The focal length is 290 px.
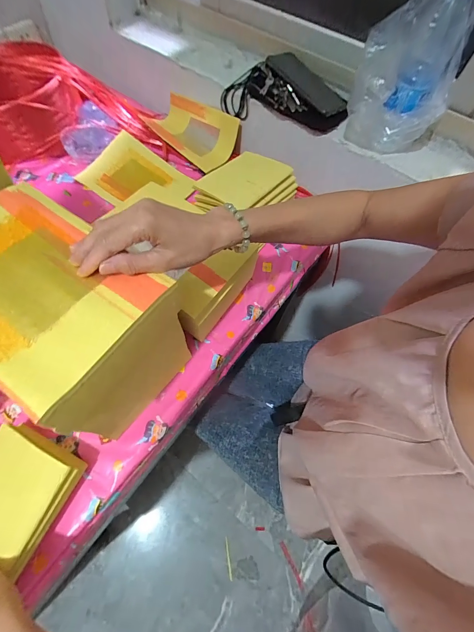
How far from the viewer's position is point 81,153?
65.2 centimetres

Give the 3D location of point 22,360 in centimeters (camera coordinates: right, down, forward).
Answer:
(-17.9, 3.6, 24.0)

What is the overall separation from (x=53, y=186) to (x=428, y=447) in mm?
777

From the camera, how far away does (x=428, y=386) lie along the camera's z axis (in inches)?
8.24

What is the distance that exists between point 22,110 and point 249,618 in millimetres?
1472

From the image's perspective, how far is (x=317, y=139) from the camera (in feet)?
1.783

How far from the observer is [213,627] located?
0.913 meters

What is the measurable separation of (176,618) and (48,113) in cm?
139.3

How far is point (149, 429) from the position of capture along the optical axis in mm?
430

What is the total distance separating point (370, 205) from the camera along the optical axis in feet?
1.161

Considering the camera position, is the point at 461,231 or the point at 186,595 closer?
the point at 461,231

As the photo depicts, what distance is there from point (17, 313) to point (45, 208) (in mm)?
130

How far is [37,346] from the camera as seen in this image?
245mm

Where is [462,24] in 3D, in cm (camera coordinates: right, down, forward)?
(29.7, -38.6, 37.1)

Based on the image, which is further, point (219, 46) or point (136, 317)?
point (219, 46)

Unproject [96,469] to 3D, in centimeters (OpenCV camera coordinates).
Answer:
(-19.4, 20.9, 40.8)

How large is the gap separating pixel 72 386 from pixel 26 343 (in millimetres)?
61

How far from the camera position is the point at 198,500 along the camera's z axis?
1043 millimetres

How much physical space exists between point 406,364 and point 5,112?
33.20 inches

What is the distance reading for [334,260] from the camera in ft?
2.363

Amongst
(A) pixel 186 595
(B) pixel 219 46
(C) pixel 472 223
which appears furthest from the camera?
(A) pixel 186 595

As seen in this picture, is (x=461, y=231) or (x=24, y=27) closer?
(x=461, y=231)

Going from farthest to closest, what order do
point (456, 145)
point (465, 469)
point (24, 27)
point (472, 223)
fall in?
1. point (24, 27)
2. point (456, 145)
3. point (472, 223)
4. point (465, 469)
